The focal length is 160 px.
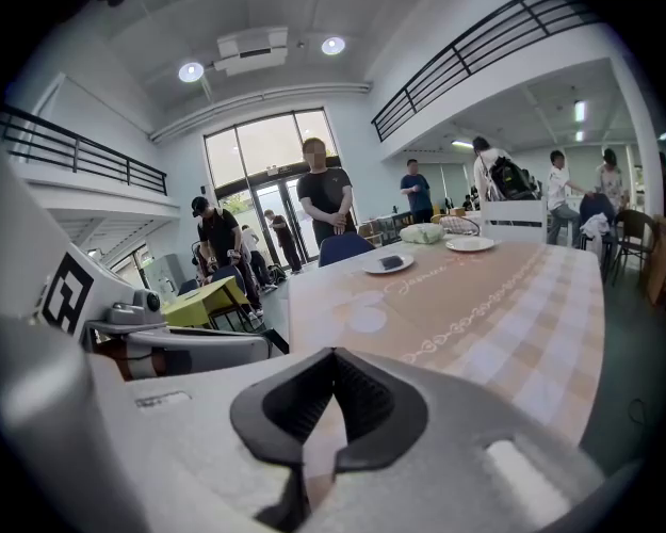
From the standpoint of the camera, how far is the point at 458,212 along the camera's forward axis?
4.930 ft

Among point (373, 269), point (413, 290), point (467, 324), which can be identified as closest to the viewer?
point (467, 324)

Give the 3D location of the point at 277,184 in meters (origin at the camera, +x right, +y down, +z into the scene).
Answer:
(-1.457, -2.144, 3.844)

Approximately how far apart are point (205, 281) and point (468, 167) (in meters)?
8.38

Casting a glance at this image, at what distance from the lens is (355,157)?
12.693 feet

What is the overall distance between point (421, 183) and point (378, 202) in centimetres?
165.8

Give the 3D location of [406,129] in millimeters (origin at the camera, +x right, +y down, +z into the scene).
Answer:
(1717, -3207, 2890)

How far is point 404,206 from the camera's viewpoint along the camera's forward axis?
4.33 metres

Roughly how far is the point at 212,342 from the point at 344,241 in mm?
1076

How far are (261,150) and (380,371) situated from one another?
16.471 ft

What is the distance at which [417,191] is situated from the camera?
2.60 meters

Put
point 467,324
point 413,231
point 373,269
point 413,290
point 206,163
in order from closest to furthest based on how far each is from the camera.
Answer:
point 467,324 < point 413,290 < point 373,269 < point 413,231 < point 206,163

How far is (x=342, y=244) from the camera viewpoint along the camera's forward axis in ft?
3.64

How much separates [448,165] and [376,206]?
314.7 centimetres

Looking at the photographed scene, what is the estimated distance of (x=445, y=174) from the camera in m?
4.25

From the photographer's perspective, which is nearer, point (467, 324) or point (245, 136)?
point (467, 324)

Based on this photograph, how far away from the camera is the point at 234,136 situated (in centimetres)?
324.3

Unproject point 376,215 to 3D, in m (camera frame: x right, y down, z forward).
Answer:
(1.209, -1.403, 4.259)

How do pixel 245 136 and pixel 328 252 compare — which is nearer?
pixel 328 252

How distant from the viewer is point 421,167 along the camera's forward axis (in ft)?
13.87

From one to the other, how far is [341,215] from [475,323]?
1077 mm

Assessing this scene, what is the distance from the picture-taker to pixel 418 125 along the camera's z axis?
255.7 cm

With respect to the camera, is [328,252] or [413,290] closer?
[413,290]
